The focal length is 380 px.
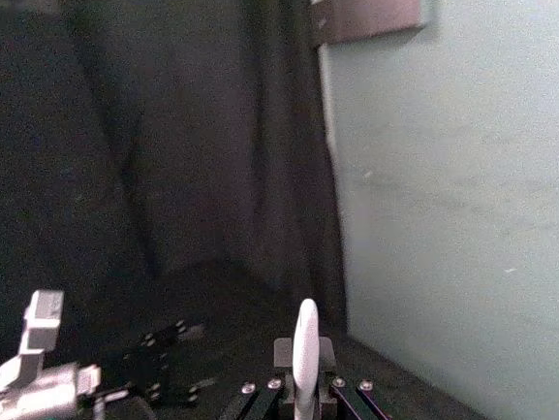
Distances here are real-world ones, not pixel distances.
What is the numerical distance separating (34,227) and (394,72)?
78.5 cm

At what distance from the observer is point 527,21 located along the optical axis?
0.563m

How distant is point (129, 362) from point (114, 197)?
457mm

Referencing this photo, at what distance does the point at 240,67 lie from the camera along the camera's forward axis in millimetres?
861

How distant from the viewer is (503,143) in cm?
64.3

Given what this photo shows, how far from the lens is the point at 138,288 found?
0.892 meters

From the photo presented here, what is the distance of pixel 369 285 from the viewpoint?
100.7 cm

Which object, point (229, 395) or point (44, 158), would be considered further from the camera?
point (44, 158)

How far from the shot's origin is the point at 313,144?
0.922 meters

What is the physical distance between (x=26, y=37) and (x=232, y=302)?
0.625 metres

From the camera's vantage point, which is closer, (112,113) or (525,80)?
(525,80)

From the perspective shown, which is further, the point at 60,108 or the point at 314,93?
the point at 314,93

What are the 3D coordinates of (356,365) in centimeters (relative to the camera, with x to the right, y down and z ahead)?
(11.6, 23.4, 57.6)

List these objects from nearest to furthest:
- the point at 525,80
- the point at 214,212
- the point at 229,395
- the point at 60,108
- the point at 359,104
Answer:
the point at 229,395
the point at 525,80
the point at 60,108
the point at 359,104
the point at 214,212

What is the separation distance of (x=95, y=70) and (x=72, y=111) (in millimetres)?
92

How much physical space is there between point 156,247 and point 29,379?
54.2 cm

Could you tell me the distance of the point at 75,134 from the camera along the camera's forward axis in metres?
0.750

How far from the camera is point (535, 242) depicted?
0.651 metres

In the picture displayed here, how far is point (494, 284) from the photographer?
0.732 metres

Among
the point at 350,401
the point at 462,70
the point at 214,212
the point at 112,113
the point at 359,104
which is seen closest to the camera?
the point at 350,401

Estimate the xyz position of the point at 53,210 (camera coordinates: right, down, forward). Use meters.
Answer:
(-0.457, 0.000, 0.764)

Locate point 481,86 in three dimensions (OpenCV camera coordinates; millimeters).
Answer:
(342, -208, 641)

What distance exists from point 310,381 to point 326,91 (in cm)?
84.8
